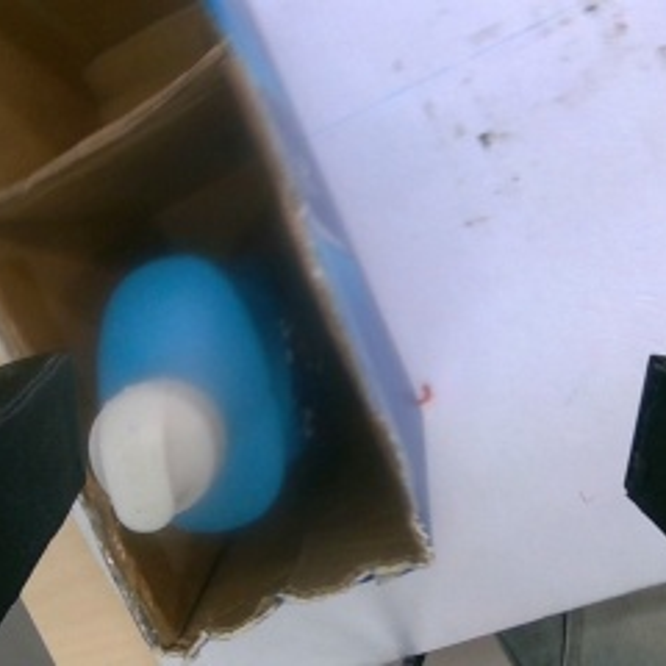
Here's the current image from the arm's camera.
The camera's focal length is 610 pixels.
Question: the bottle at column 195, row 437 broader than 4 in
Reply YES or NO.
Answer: NO.

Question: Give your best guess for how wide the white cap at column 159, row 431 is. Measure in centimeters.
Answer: 3.1 cm.

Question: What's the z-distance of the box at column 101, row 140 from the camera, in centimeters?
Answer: 15.7 cm.

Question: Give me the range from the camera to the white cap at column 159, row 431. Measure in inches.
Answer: 5.4 in.

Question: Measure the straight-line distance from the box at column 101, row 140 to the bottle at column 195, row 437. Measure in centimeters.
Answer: 8.1 cm.

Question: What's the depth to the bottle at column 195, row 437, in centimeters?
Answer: 14.3 cm.

